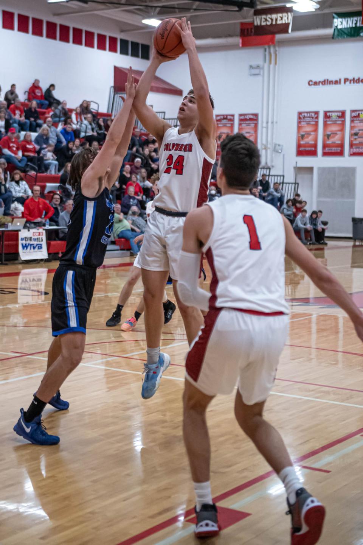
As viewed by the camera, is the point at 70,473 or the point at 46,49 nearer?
the point at 70,473

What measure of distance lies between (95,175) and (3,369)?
96.9 inches

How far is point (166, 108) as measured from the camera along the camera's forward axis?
27.3m

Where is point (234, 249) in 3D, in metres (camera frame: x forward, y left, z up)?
(2.71, -0.21, 0.09)

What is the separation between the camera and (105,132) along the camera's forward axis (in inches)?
838

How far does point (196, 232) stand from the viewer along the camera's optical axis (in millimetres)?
2777

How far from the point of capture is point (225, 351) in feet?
8.77

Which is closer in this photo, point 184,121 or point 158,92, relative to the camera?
point 184,121

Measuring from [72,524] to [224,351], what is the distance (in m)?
1.07

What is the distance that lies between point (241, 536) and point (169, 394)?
7.62 ft

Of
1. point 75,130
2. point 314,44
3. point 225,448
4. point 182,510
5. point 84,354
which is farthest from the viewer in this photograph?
point 314,44

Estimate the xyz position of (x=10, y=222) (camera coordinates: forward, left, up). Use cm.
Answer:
(1427, 354, 103)

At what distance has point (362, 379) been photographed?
18.6 ft

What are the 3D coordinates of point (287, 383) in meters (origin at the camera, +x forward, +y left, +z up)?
(5.55, -0.86, -0.89)

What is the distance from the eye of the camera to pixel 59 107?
840 inches

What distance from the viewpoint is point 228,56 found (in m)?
26.7

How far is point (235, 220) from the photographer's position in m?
2.75

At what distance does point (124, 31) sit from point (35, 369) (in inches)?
892

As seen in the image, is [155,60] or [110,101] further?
[110,101]

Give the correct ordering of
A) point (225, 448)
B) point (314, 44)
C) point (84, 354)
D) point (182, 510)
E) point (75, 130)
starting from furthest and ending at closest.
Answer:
point (314, 44) > point (75, 130) > point (84, 354) > point (225, 448) > point (182, 510)

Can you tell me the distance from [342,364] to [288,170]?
2034cm

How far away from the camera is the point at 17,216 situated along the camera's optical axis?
14.9 m

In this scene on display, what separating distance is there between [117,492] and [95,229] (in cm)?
154
